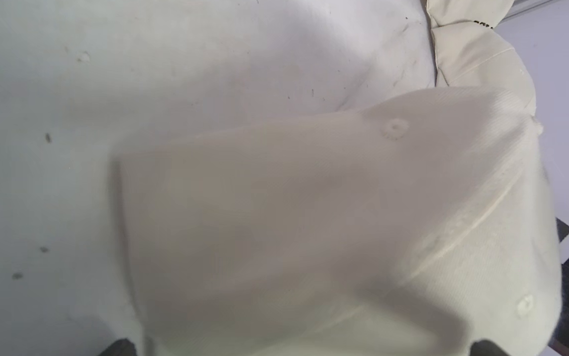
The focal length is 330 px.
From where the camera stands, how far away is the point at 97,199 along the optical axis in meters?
0.103

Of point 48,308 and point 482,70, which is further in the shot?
point 482,70

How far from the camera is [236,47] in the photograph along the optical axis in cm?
15.3

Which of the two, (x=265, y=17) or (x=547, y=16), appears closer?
(x=265, y=17)

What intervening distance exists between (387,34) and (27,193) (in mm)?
304

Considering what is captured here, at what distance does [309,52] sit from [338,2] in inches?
2.73

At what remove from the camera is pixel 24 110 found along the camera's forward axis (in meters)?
0.093

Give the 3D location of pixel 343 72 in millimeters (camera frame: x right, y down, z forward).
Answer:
(42, -69, 230)

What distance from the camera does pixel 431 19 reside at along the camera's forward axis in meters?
0.430

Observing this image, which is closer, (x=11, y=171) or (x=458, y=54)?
(x=11, y=171)

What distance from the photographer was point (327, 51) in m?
0.216

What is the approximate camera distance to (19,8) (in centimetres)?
9.5

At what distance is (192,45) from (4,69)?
61 mm

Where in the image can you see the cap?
(328,211)

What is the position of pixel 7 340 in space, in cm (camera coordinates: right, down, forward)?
(-6.4, 3.6, 8.5)

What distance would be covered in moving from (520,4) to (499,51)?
0.267 m

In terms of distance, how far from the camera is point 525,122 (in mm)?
92

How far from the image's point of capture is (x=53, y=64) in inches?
3.89
